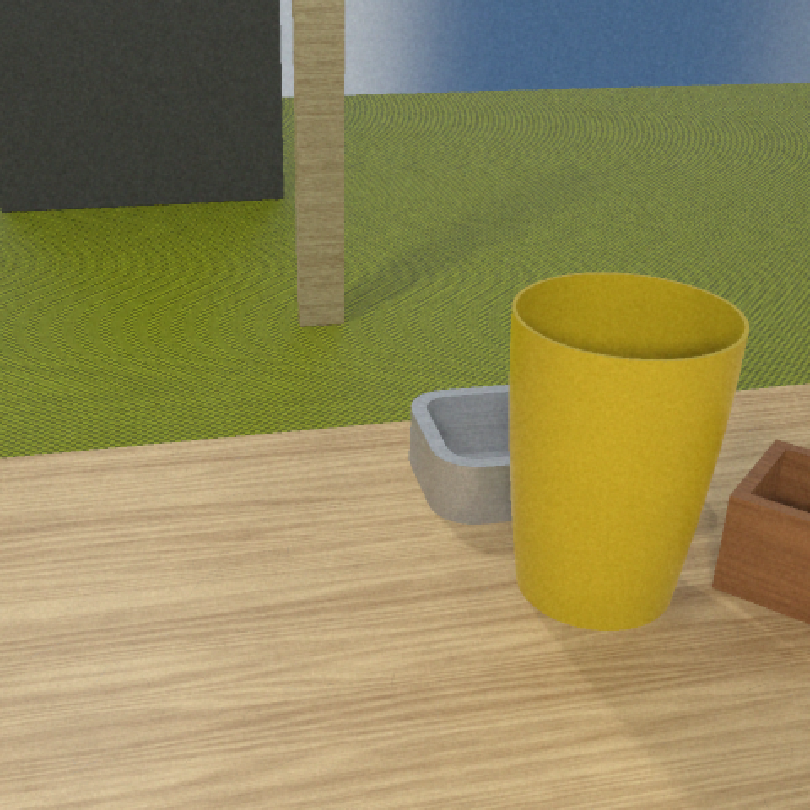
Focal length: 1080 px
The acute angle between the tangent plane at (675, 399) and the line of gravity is 1 deg.
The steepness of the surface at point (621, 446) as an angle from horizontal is 87 deg.
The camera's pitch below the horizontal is 27 deg.
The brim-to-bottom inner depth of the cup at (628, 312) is 4.5 inches.
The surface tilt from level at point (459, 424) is 90 deg.
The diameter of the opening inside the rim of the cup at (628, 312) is 3.1 inches.
